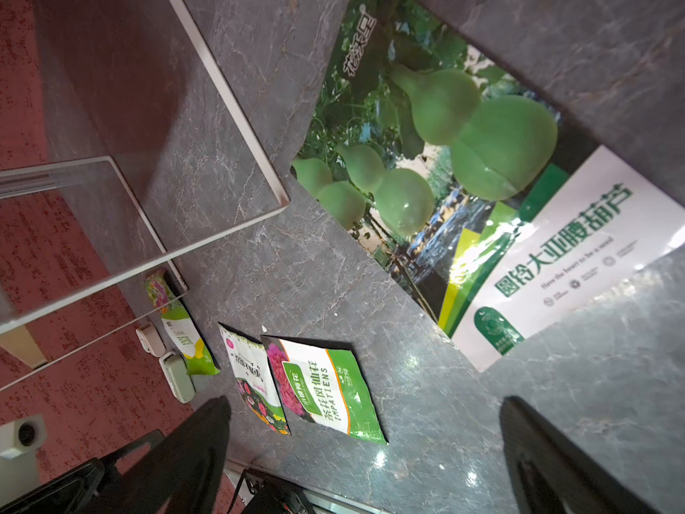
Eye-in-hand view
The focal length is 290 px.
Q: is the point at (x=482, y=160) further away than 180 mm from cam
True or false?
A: False
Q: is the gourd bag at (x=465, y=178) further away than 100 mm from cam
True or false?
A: True
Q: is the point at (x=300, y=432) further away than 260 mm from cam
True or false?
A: True
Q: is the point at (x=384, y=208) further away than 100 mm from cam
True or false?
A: True
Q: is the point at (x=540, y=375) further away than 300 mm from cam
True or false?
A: False
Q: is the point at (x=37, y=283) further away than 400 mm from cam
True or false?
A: True
